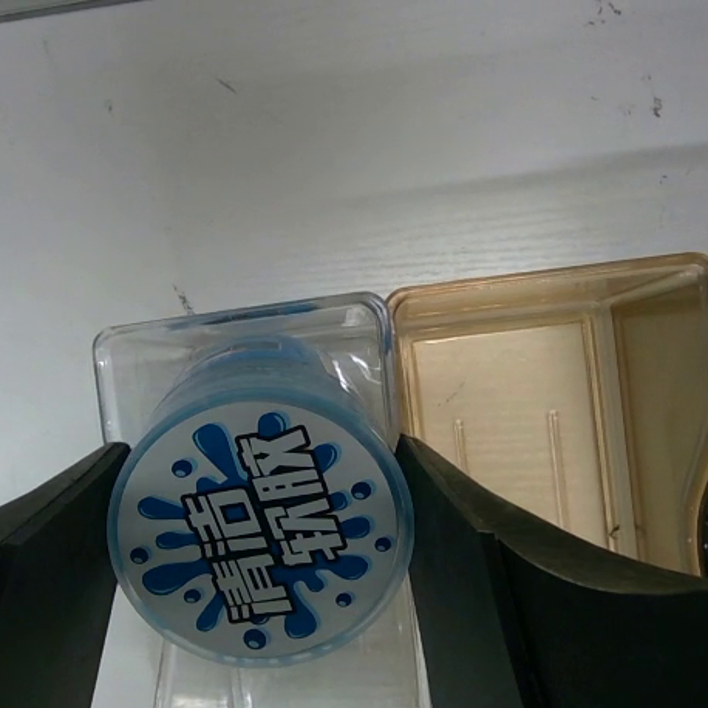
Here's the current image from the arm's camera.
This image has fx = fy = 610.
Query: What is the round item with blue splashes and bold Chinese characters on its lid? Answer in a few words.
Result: A tub of cleaning gel
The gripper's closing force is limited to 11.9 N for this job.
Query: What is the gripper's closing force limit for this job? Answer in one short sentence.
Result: The closing force limit is 11.9 N.
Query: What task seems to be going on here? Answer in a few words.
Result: Moving a tub over a clear bin
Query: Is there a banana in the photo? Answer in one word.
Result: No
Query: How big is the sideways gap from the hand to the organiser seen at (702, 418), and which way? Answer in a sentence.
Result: With respect to the gripper tips, the lateral displacement of the organiser seen at (702, 418) is 4.4 inches right.
